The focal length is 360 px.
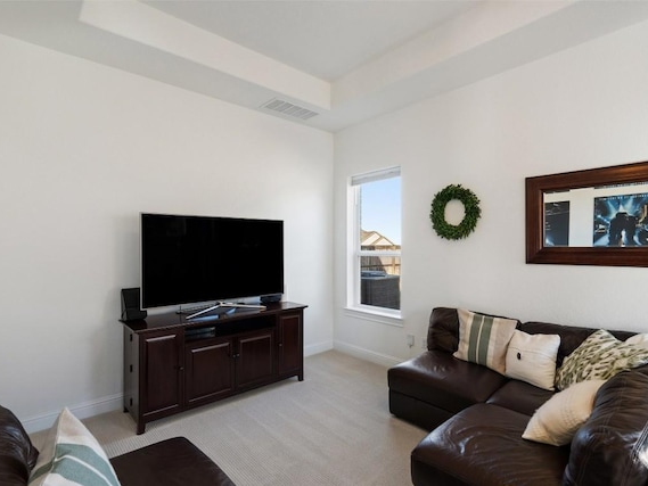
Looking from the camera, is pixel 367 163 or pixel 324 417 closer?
pixel 324 417

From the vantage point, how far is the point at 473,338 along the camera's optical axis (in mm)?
2762

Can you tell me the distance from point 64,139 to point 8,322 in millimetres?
1412

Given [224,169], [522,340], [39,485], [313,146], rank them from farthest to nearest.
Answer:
[313,146]
[224,169]
[522,340]
[39,485]

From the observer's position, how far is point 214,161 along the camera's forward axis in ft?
11.8

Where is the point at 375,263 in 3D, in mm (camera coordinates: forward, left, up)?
(4333, -629, -251)

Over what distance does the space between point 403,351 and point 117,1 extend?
388 centimetres

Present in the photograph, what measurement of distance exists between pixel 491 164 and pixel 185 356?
3.03 meters

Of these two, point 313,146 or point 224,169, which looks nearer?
point 224,169

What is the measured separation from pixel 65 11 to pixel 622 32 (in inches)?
146

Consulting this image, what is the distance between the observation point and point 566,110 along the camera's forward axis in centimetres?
268

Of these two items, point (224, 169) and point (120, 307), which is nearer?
point (120, 307)

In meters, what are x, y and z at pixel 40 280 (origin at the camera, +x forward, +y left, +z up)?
(2.71, 2.12, -0.28)

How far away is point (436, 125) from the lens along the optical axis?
11.5 feet

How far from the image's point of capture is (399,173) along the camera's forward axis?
398 cm

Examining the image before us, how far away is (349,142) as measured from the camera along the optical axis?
14.6ft

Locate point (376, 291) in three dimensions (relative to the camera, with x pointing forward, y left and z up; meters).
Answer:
(4.34, -0.64, -0.60)

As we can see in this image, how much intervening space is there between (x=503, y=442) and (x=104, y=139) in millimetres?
3457

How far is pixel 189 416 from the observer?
2856 mm

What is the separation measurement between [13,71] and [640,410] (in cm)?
403

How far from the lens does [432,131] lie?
3547 millimetres

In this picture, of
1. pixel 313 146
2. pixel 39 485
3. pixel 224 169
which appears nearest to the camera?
pixel 39 485

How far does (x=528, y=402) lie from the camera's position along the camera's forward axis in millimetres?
2128
